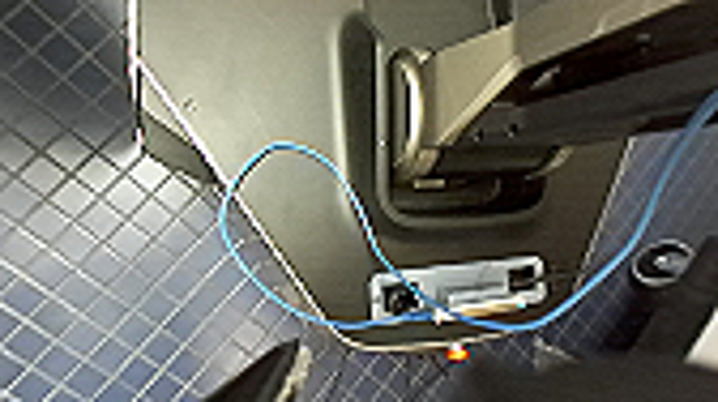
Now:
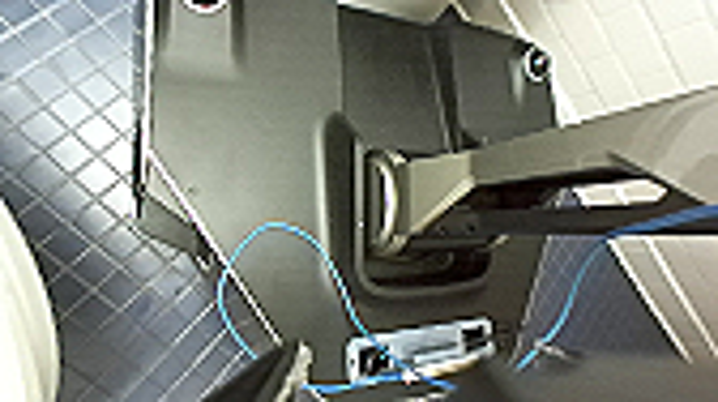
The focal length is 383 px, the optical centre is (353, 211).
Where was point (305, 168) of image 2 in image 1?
[319, 79]
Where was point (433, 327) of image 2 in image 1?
[472, 264]
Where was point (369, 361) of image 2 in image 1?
[394, 296]
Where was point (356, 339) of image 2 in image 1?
[379, 275]
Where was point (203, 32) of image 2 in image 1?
out of view
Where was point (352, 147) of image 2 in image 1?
[373, 50]
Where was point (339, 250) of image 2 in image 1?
[360, 174]
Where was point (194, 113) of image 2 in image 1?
[187, 15]
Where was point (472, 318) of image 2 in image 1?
[520, 256]
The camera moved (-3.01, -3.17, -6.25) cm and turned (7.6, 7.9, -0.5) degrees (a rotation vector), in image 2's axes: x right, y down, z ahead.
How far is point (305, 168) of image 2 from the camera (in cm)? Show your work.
Same point in image 1: (319, 79)
Lens distortion: small
Corrected for the turn = (319, 79) rotated by (-7.6, -7.9, 0.5) degrees = (268, 131)
Shift in x = 268 - 305 = -37 px
Pixels from centre = 268 - 353 = -85 px
Depth = (focal length * move right - pixels from centre * move ahead) / shift = (383 * (-3.01) - (-85) * (-6.25)) / (-37) = (-1152.83 - 531.25) / (-37) = -1684.08 / (-37) = 45.5 cm
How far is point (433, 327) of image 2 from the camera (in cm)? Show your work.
Same point in image 1: (472, 264)
Lens distortion: small
Corrected for the turn = (472, 264) rotated by (-7.6, -7.9, 0.5) degrees = (418, 315)
Shift in x = 418 - 433 = -15 px
Pixels from centre = 418 - 353 = 65 px
Depth = (focal length * move right - pixels from centre * move ahead) / shift = (383 * (-3.01) - 65 * (-6.25)) / (-15) = (-1152.83 - (-406.25)) / (-15) = -746.58 / (-15) = 49.8 cm
